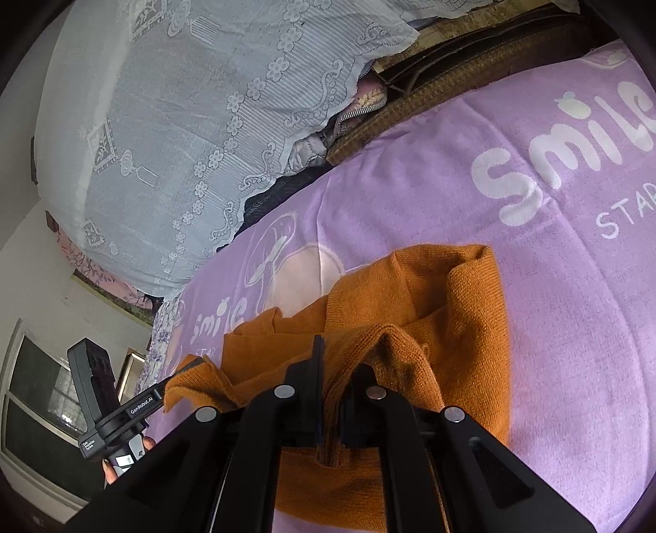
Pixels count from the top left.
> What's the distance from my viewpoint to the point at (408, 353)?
108 millimetres
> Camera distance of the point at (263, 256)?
425 millimetres
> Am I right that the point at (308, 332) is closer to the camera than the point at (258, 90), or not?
yes
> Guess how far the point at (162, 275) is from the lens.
879 millimetres
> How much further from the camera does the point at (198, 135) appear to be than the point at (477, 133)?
297 millimetres
